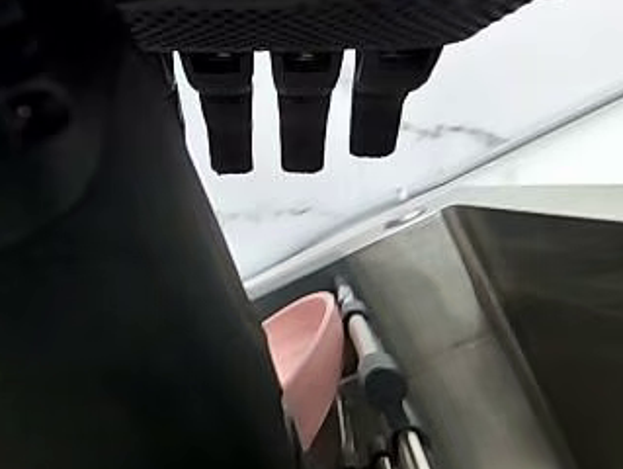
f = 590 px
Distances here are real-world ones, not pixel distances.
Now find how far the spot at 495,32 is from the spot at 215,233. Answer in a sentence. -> Between the spot at 215,233 and the spot at 495,32, the distance is 468 mm.
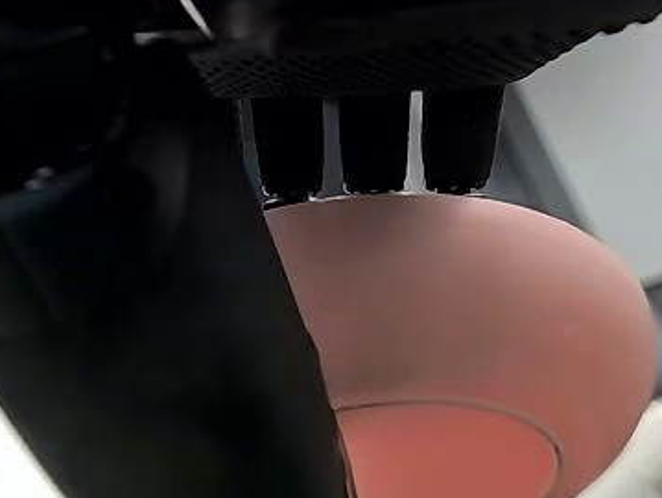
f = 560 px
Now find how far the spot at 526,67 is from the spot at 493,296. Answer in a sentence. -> Between the spot at 493,296 and the spot at 526,67, the distance is 44 mm.
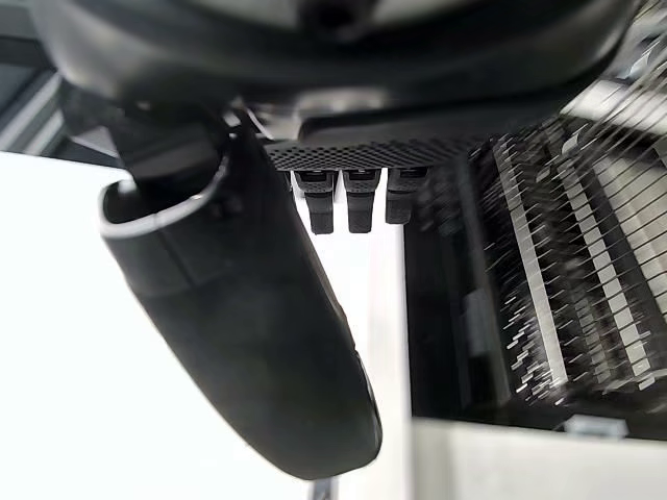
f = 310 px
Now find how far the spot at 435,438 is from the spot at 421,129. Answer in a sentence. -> Between the spot at 421,129 and the spot at 435,438, the distance is 284 mm.
